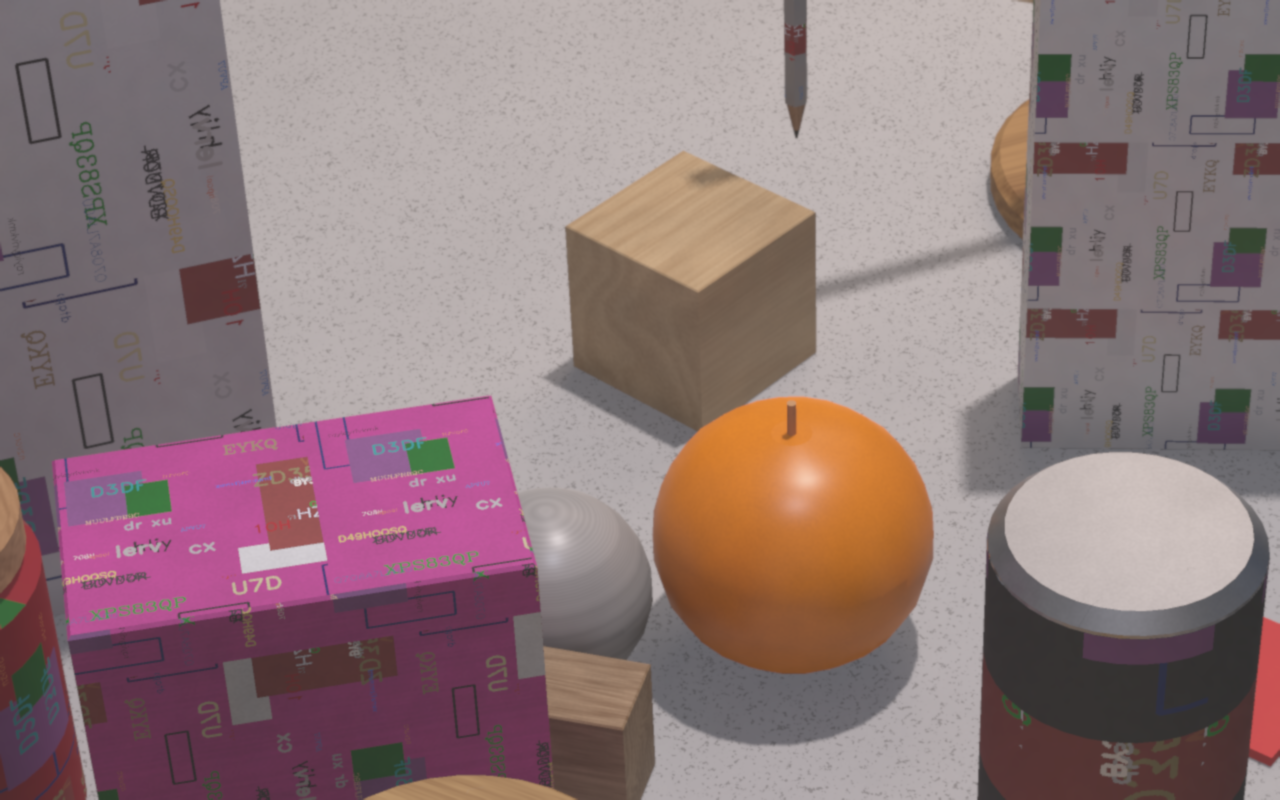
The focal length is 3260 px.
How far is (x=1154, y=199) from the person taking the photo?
92.7 cm

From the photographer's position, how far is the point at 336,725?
73.6 centimetres

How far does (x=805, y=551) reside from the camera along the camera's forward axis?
0.863 metres

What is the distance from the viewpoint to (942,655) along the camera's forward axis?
914 mm

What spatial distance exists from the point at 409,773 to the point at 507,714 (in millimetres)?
27

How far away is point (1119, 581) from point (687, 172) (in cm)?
30.1

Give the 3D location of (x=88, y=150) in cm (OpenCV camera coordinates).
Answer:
(-14.4, -6.5, 85.4)

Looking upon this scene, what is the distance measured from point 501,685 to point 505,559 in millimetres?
34

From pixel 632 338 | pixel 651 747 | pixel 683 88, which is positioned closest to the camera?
pixel 651 747

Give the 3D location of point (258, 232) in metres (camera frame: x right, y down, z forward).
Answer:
(-0.128, -0.056, 1.092)

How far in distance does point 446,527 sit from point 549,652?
0.141 metres

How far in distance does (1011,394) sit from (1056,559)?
9.96 inches

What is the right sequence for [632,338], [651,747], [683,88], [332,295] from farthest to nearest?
[683,88], [332,295], [632,338], [651,747]

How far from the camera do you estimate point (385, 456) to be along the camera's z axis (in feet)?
2.467

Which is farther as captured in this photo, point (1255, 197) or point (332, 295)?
point (332, 295)

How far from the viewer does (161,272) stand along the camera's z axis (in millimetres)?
883

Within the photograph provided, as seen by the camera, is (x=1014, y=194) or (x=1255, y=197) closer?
(x=1255, y=197)

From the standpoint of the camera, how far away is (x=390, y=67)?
1172 mm

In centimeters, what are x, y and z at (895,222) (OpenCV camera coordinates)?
(8.5, -5.9, 108.3)

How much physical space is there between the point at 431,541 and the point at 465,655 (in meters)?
0.027

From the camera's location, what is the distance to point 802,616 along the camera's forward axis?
86.9 centimetres

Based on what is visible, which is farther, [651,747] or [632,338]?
[632,338]

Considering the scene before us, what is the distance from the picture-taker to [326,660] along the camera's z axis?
724 millimetres
